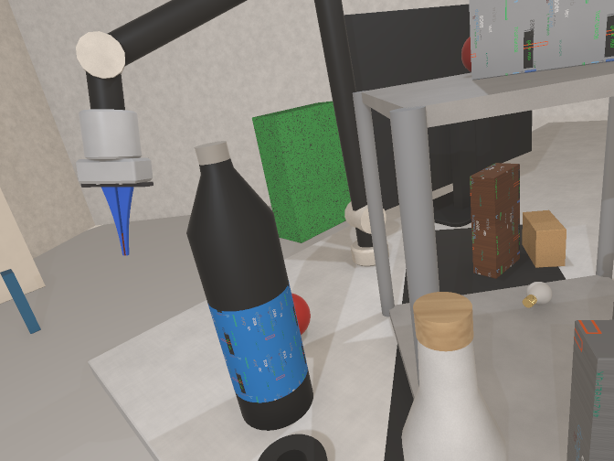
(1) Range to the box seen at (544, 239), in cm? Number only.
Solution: 64.2
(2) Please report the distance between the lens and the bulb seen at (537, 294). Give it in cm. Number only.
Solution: 53.3
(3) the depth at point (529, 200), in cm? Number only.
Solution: 94.9
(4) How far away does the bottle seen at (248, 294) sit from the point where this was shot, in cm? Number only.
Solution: 39.7
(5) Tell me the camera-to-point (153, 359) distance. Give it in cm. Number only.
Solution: 62.8
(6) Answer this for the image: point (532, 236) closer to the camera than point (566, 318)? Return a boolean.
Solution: false
